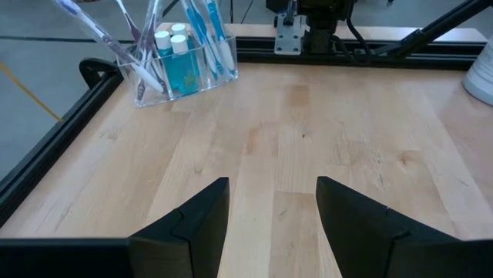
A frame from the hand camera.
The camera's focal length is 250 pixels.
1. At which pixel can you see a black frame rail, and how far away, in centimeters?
62,132, 34.9 cm
